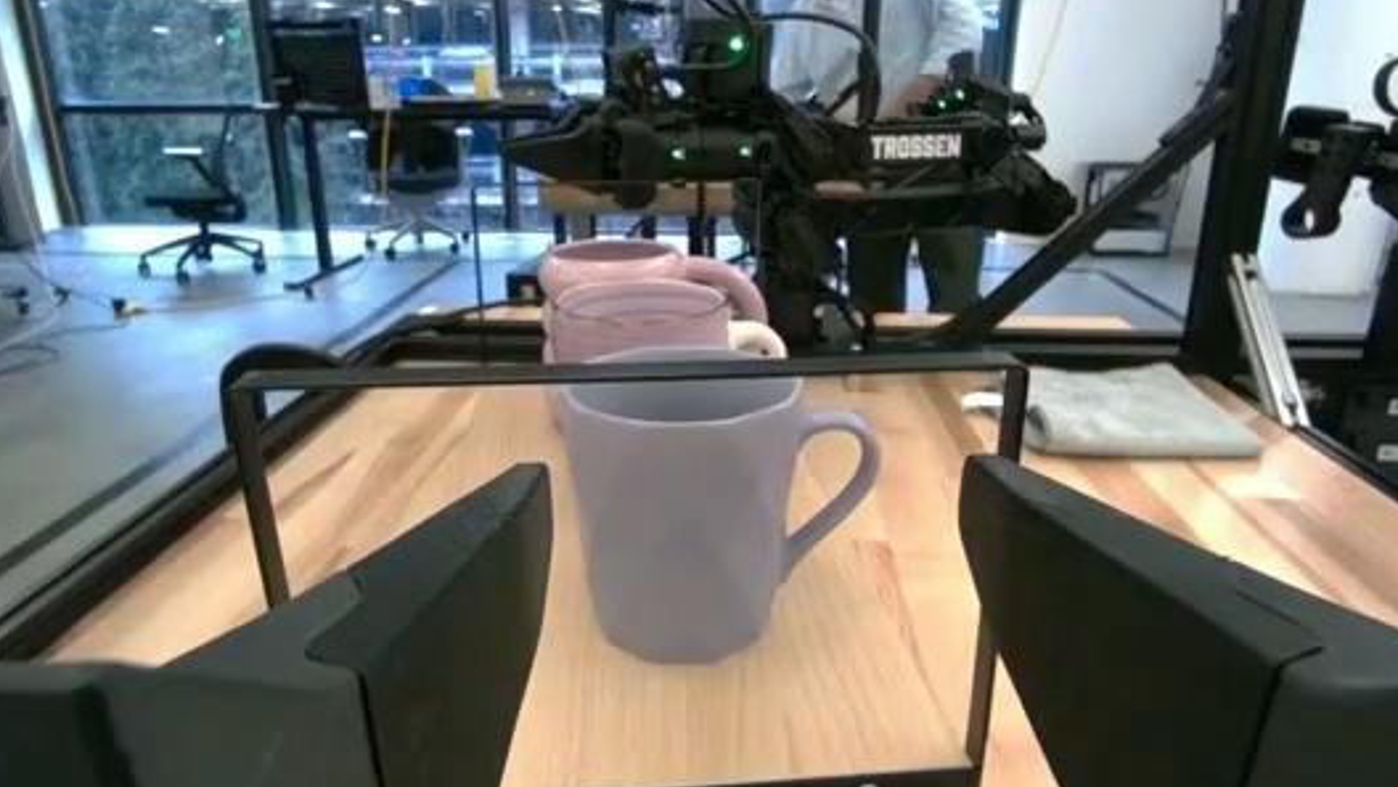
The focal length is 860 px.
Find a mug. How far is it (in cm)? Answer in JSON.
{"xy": [597, 261], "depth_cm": 48.0}
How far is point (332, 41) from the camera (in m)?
3.404
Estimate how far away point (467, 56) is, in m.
3.941
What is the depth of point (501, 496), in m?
0.094
